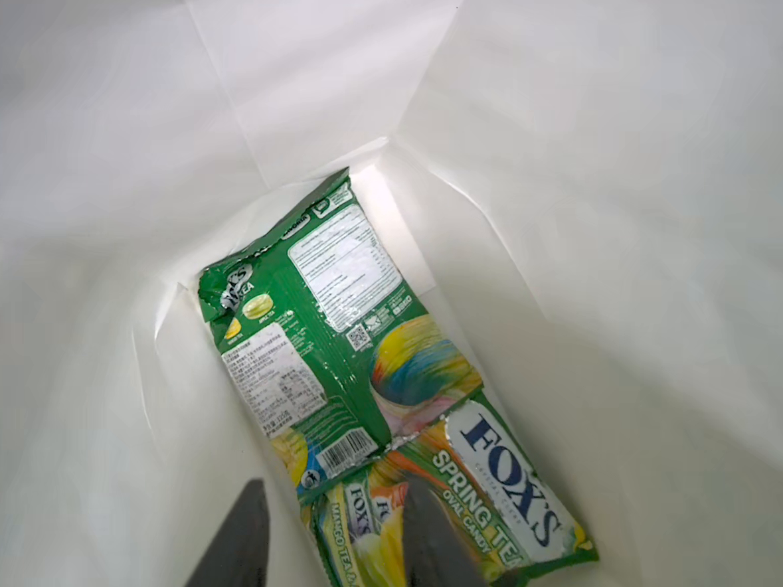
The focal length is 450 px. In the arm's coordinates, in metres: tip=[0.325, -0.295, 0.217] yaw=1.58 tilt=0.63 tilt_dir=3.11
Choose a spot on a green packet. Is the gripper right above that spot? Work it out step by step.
Green packet: at (345, 366)
Going straight down, the gripper lands at: (319, 384)
Gap right in the picture ≈ 0.015 m
Gap up in the picture ≈ 0.009 m
Picture right, in the arm's axes = (cos(yaw), sin(yaw)) = (cos(1.58), sin(1.58)) = (-0.009, 1.000)
Picture up, in the arm's axes = (-sin(yaw), cos(yaw)) = (-1.000, -0.009)
Move = gap right × picture right + gap up × picture up = 0.015 × (-0.009, 1.000) + 0.009 × (-1.000, -0.009) = (-0.009, 0.015) m
Goal = tip + move = (0.325, -0.295) + (-0.009, 0.015) = (0.316, -0.280) m
Length of the move = √((-0.009)² + 0.015²) = 0.017 m
Lined up (within 0.02 m)? 0.017 < 0.02, so yes
